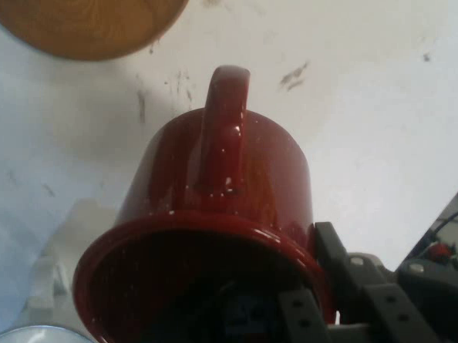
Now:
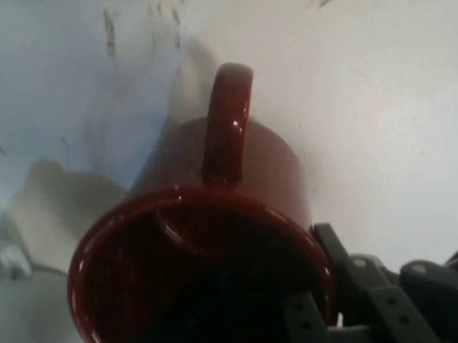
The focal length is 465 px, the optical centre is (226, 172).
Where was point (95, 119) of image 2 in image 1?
[126, 167]
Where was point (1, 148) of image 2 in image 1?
[52, 189]
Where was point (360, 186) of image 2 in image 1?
[322, 219]
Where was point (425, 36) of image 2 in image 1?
[358, 111]
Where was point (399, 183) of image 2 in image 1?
[350, 216]
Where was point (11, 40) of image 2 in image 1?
[69, 109]
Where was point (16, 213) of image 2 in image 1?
[57, 243]
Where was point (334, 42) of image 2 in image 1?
[298, 114]
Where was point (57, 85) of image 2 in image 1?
[100, 142]
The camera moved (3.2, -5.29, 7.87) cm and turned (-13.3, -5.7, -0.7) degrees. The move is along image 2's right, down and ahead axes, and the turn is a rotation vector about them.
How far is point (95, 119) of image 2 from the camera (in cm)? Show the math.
In image 1: (126, 167)
Lens distortion: small
Corrected for the turn = (126, 167) rotated by (13.3, 5.7, 0.7) degrees = (172, 57)
Parallax in x = 172 − 95 = 77 px
Pixels from centre = 172 − 226 = -54 px
Depth = (focal length × move right − pixels from centre × move ahead) ÷ parallax = (465 × 3.2 − (-54) × 7.87) ÷ 77 = (1488 − (-424.98)) ÷ 77 = 1912.98 ÷ 77 = 24.8 cm
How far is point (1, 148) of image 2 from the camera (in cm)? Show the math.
In image 1: (52, 189)
Lens distortion: small
Corrected for the turn = (52, 189) rotated by (13.3, 5.7, 0.7) degrees = (101, 79)
Parallax in x = 101 − 1 = 100 px
Pixels from centre = 101 − 226 = -125 px
Depth = (focal length × move right − pixels from centre × move ahead) ÷ parallax = (465 × 3.2 − (-125) × 7.87) ÷ 100 = (1488 − (-983.75)) ÷ 100 = 2471.75 ÷ 100 = 24.7 cm
